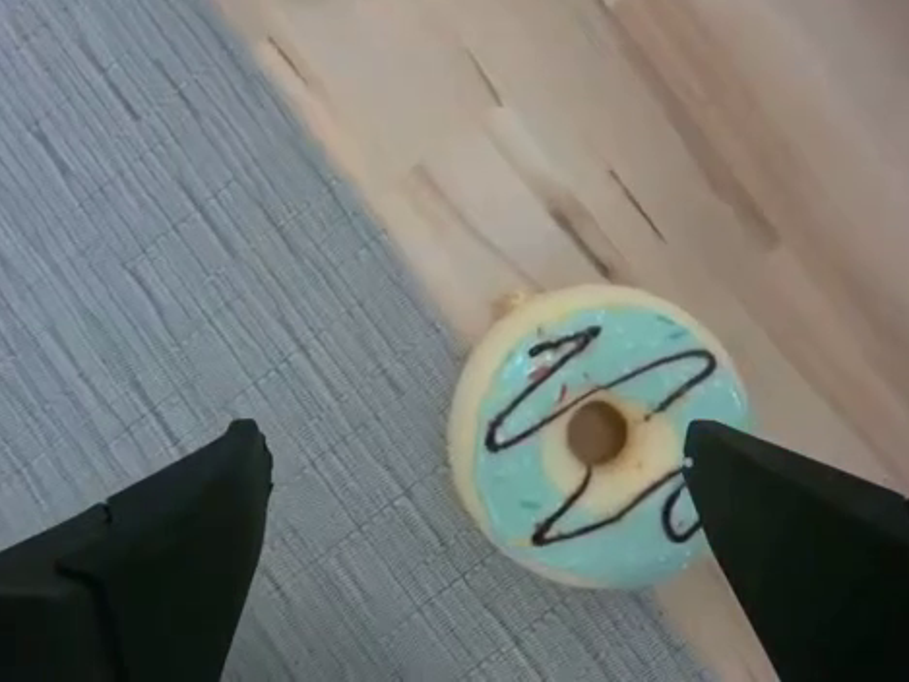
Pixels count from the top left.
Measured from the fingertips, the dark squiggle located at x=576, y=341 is 6.7 cm away.
